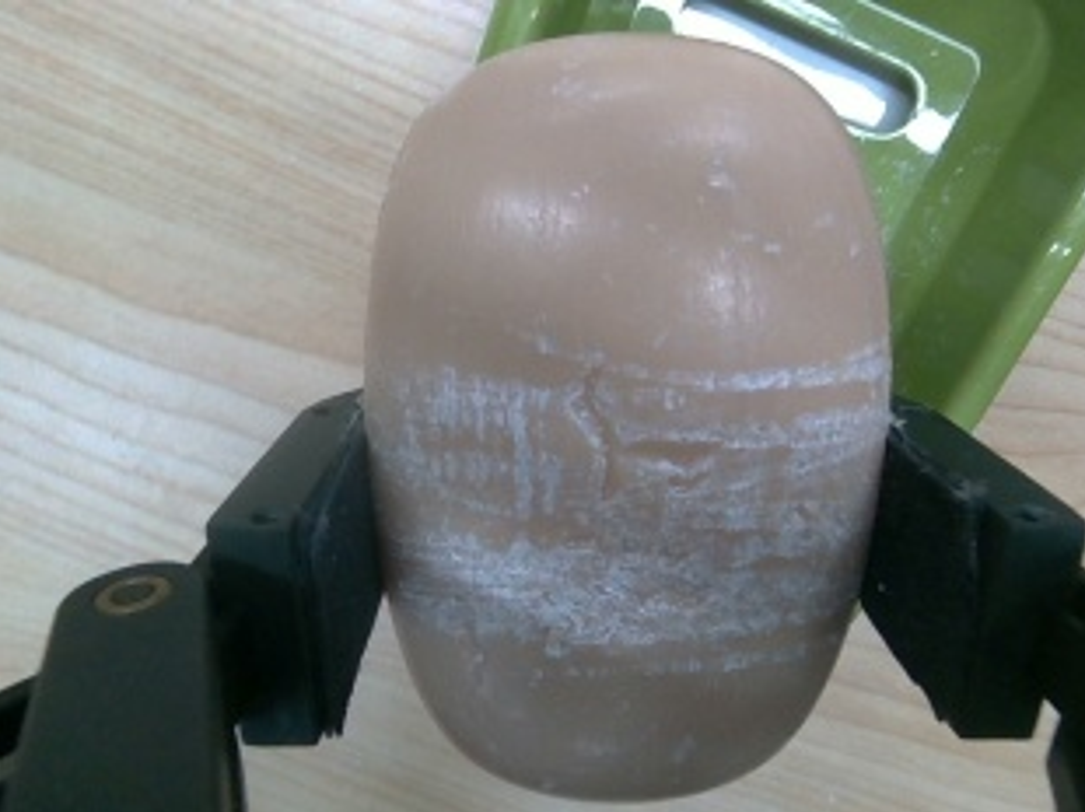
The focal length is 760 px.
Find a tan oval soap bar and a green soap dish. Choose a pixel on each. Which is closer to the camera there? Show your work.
Tan oval soap bar: pixel (628, 348), depth ≈ 6.6 cm
Green soap dish: pixel (1006, 96), depth ≈ 12.3 cm
Depths: 6.6 < 12.3
Closer: tan oval soap bar
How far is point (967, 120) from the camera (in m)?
0.126
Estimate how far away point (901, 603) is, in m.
0.083
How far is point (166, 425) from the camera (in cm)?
16.3
